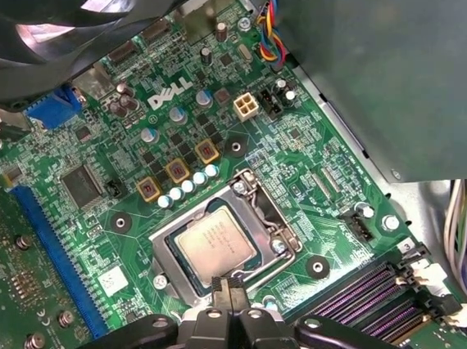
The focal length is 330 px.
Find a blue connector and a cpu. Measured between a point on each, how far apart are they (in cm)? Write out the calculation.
Blue connector: pixel (53, 107), depth ≈ 17.0 cm
Cpu: pixel (212, 243), depth ≈ 16.8 cm
Difference across the image ≈ 11.0 cm
Depth difference = 17.0 − 16.8 = 0.2 cm
Distance = √(difference across the image² + depth difference²) = √(11.0² + 0.2²) = 11.0 cm
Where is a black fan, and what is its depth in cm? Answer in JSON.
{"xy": [65, 15], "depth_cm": 10.4}
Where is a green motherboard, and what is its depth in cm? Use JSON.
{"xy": [287, 153], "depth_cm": 17.6}
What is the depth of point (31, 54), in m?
0.122
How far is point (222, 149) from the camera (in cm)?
17.8
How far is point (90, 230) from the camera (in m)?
0.178
